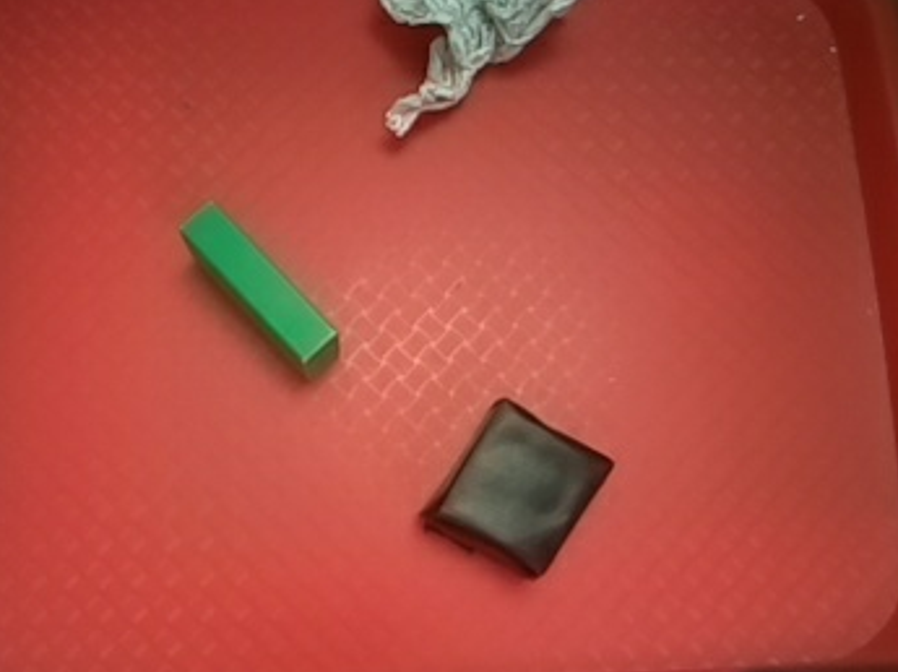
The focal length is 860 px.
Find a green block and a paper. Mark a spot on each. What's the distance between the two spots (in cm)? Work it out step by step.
Green block: at (258, 290), depth ≈ 28.5 cm
Paper: at (477, 14), depth ≈ 30.4 cm
Difference in the image plane ≈ 12.8 cm
Depth difference = 30.4 - 28.5 = 1.9 cm
Total distance = √(difference in the image plane² + depth difference²) = √(12.8² + 1.9²) = 12.9 cm
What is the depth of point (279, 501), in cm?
29.8
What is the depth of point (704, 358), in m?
0.308
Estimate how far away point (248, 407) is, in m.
0.301
